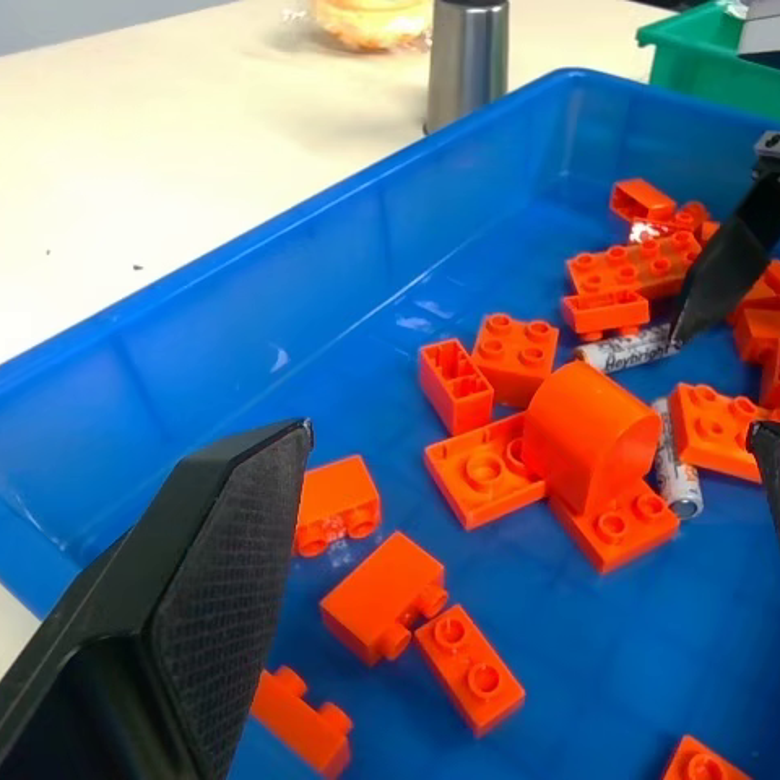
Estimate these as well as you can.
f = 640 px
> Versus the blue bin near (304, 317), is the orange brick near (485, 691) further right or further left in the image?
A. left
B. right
B
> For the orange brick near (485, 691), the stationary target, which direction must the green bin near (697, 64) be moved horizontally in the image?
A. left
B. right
A
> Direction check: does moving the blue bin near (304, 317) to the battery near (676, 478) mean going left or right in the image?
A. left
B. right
B
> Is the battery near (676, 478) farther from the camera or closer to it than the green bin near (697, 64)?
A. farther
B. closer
B
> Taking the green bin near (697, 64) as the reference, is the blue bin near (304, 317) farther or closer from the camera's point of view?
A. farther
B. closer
B
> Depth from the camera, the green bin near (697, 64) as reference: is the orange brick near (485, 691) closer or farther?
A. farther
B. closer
B
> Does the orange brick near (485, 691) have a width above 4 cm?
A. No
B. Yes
A
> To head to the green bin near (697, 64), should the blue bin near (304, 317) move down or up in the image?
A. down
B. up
B
